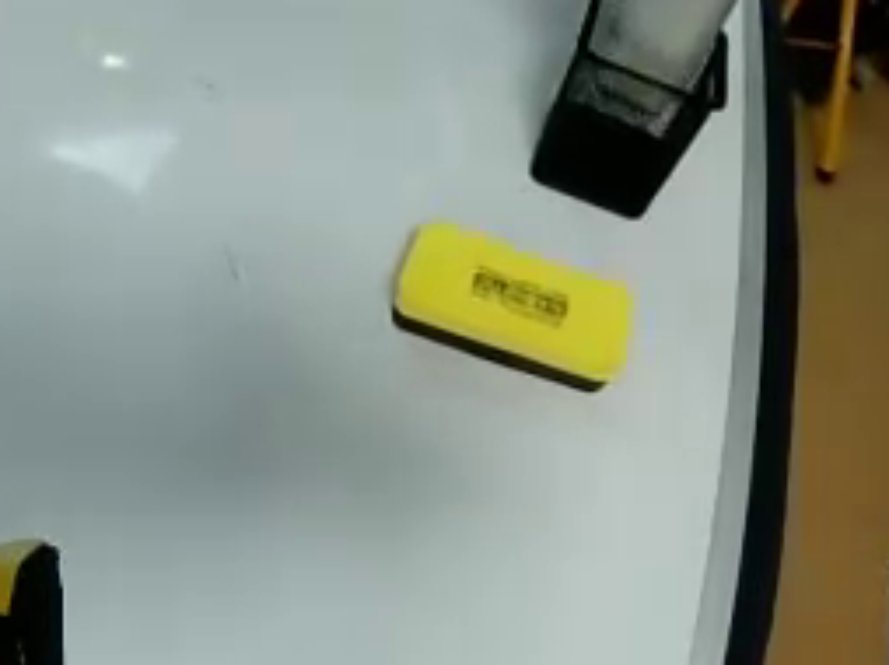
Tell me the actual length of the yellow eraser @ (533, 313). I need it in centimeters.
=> 10.7
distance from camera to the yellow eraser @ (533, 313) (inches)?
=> 13.3
